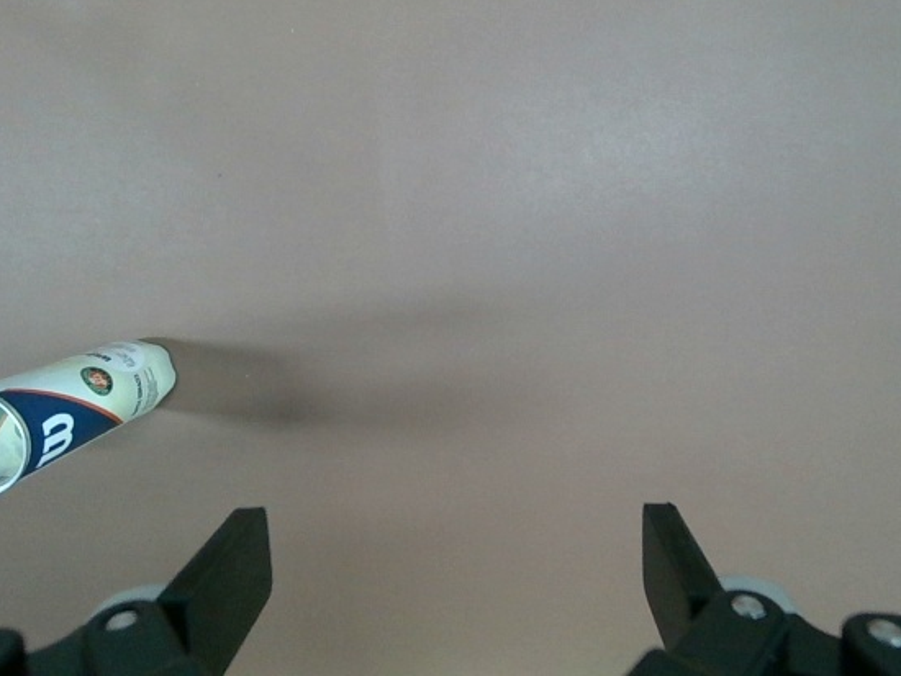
Tell me the gap between the fingertips and the can.
Options: 0.427 m | 0.272 m
Answer:
0.427 m
